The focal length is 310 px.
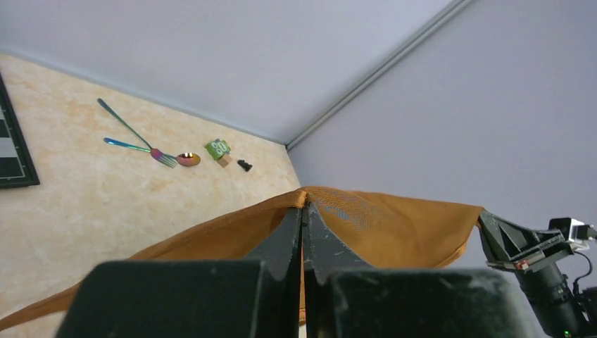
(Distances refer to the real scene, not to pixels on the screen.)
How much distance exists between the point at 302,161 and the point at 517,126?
27.51 inches

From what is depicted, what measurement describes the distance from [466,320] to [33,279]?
560 millimetres

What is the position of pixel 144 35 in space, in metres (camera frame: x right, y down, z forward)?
(-0.343, -0.289, 0.651)

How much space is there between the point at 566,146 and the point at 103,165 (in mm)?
1016

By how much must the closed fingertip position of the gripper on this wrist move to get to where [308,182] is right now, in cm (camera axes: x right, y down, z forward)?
(2.0, 3.0, 100.8)

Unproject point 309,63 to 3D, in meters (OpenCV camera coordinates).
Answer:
(0.018, -0.314, 0.906)

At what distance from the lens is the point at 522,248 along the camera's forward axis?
455 millimetres

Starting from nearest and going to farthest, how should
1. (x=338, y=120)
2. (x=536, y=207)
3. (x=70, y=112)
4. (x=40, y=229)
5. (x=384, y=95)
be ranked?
(x=40, y=229)
(x=70, y=112)
(x=536, y=207)
(x=384, y=95)
(x=338, y=120)

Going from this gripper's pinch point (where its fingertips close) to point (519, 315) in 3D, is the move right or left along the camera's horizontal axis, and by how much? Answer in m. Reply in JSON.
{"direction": "right", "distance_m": 0.021}

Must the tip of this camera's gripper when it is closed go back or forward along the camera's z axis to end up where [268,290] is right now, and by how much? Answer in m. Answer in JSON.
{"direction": "back", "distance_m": 0.110}

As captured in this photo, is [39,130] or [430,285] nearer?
[430,285]

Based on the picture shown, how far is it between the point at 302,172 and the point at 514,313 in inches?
45.41

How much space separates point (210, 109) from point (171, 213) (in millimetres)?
386

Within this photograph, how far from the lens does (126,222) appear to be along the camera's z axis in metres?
0.55

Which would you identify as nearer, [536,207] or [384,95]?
[536,207]

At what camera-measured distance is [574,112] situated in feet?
2.33

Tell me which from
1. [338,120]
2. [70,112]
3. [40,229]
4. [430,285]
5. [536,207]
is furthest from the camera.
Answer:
[338,120]

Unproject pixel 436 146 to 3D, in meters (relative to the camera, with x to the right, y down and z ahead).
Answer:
(0.392, -0.066, 0.891)

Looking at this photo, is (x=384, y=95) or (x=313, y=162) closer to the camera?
(x=384, y=95)

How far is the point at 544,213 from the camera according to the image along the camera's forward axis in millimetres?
718

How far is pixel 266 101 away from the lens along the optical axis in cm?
96.8

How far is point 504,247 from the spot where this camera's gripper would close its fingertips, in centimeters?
43.8

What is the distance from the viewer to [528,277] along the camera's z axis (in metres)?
0.45

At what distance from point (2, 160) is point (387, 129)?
2.996ft

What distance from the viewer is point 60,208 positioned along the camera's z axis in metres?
0.48

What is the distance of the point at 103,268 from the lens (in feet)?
0.11

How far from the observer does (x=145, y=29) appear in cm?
64.3
